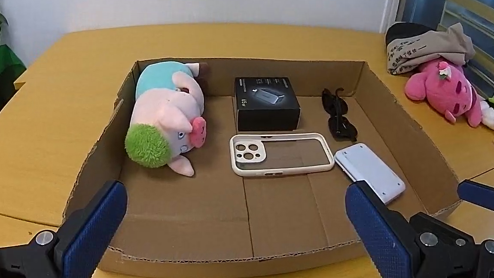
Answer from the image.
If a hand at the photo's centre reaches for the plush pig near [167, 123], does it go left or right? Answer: Left
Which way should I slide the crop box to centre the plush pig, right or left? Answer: Left
